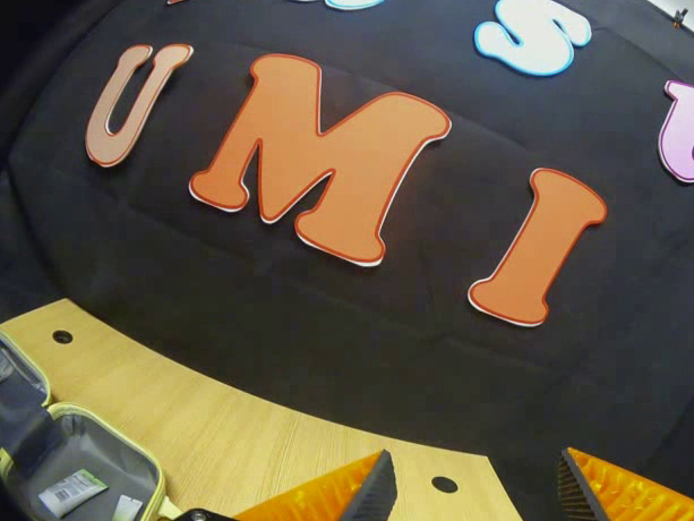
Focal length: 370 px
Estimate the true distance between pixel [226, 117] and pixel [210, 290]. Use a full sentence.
The straight-line distance between pixel [226, 117] and pixel [210, 290] is 13.2 inches.

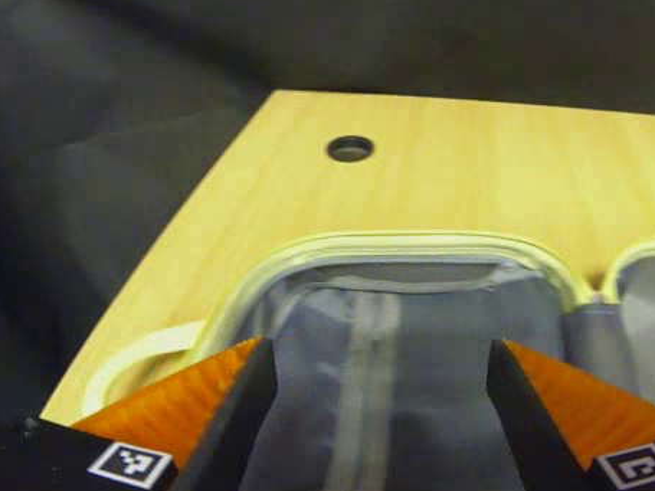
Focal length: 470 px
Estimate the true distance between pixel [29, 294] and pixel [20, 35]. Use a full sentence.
The straight-line distance between pixel [29, 294] and pixel [20, 35] is 20.9 inches.

